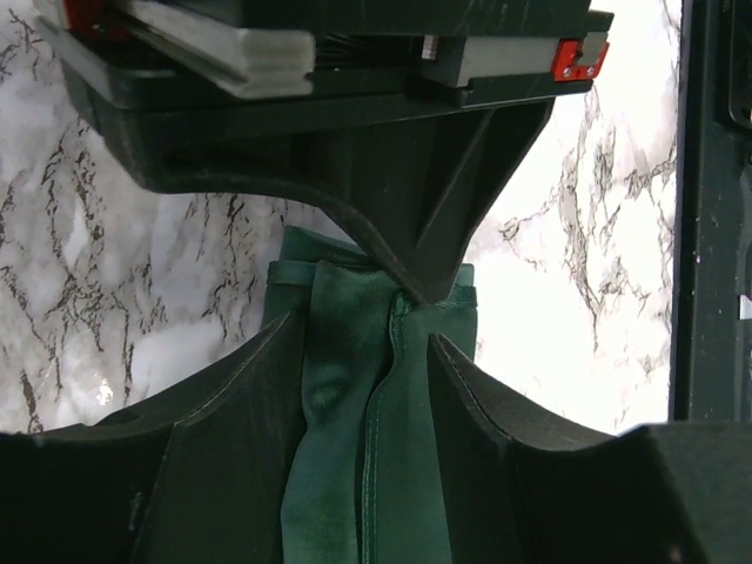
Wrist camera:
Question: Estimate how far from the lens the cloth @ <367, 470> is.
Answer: about 16.0 cm

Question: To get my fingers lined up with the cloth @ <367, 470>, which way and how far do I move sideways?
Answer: 0.2 cm to the right

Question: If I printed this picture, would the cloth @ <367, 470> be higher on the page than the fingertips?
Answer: no

